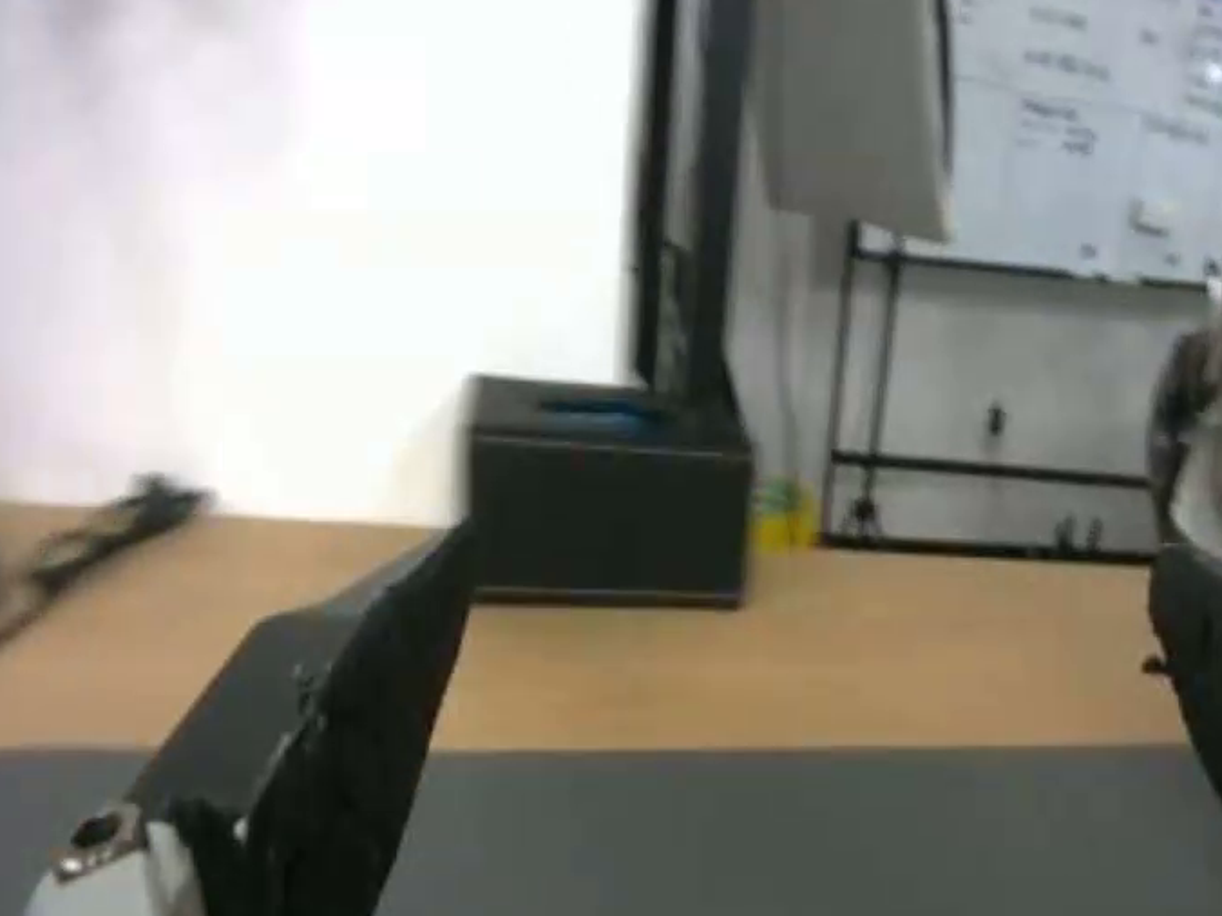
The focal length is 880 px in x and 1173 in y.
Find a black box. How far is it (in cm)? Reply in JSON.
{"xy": [609, 493], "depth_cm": 60.4}
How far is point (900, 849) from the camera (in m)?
0.445
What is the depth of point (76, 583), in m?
0.556
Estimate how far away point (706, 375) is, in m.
0.854
